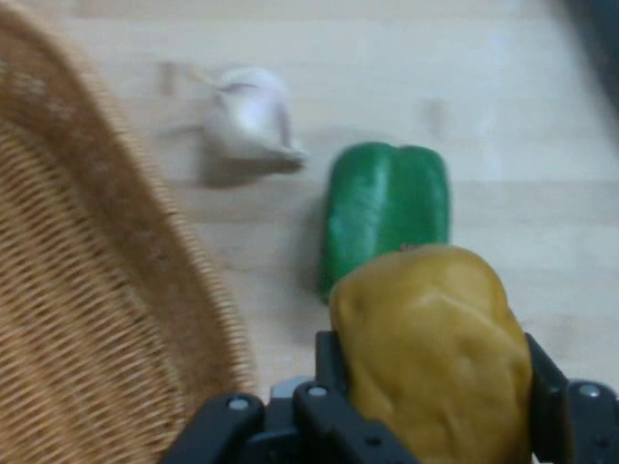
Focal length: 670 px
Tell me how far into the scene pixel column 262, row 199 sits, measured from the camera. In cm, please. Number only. 37.0
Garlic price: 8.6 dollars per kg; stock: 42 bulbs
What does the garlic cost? The garlic costs 8.6 dollars per kg.
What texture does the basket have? A woven, wicker-like texture
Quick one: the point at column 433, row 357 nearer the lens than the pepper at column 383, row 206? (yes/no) yes
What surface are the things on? They are on a pale, light-wood surface.
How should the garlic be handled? Grip it gently to keep the skin intact
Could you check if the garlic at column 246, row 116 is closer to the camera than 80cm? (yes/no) yes
